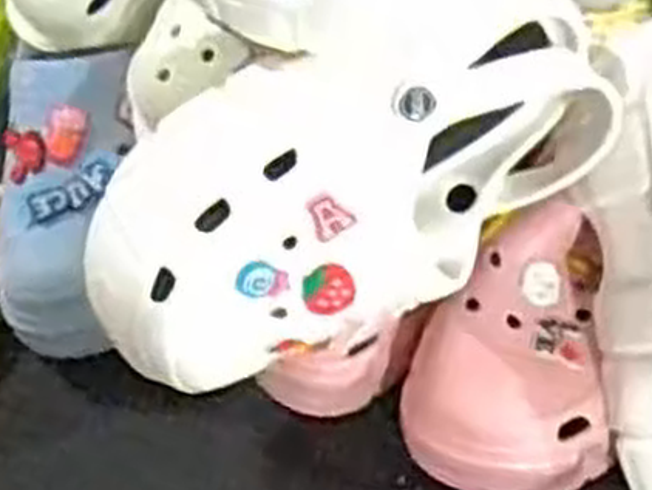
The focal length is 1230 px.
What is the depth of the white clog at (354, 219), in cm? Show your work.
Opposite edges: (86, 293), (612, 85)
True size ≈ 27.1 cm
Apparent size = √((612 − 86)² + (293 − 85)²) = 566 px
Distance = focal length × true size ÷ apparent size = 1230 × 27.1 ÷ 566 = 58.9 cm
